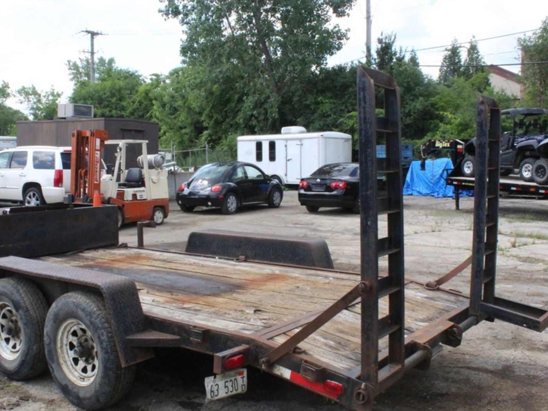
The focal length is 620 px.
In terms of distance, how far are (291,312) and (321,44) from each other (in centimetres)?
2787

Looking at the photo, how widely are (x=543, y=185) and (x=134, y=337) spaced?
14.2 meters

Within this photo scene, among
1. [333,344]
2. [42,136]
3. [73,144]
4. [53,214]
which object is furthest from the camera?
[42,136]

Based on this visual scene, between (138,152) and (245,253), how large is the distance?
11121 millimetres

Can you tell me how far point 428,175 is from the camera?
24.0 meters

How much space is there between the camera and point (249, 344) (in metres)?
3.40

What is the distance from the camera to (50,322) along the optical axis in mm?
4074

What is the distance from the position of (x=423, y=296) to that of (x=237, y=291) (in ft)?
4.70

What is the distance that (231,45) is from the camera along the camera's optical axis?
97.5ft

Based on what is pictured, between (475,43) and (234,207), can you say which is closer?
(234,207)

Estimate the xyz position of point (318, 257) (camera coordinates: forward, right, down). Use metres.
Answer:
(5.78, 0.41, 0.48)

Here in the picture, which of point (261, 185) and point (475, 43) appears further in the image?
point (475, 43)

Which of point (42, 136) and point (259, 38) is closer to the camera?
point (42, 136)

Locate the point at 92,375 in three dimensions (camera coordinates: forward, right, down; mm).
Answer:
(3946, -1178, 1106)

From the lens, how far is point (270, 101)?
101ft

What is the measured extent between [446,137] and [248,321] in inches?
1094

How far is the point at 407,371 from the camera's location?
142 inches

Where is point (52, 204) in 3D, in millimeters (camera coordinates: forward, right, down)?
(6947, -2534, -10)

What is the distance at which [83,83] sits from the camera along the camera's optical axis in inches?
2174

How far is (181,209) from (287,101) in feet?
50.1

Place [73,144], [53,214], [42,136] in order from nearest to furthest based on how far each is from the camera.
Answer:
1. [53,214]
2. [73,144]
3. [42,136]

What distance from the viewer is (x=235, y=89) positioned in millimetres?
32453

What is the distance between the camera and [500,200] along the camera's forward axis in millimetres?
21473
